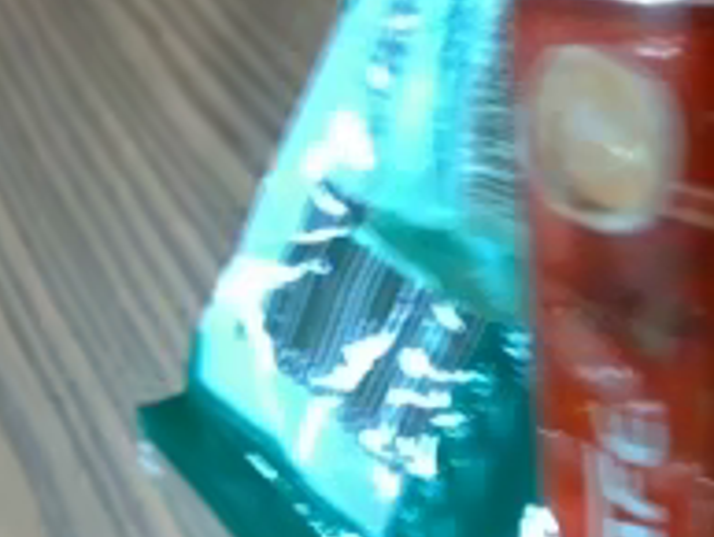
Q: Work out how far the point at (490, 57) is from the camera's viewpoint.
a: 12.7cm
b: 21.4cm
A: a: 12.7cm
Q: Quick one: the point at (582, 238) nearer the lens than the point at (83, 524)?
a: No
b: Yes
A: b: Yes
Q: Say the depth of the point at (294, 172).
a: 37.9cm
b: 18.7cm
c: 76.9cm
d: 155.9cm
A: b: 18.7cm
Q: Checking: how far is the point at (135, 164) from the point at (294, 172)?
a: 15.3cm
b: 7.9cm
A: b: 7.9cm
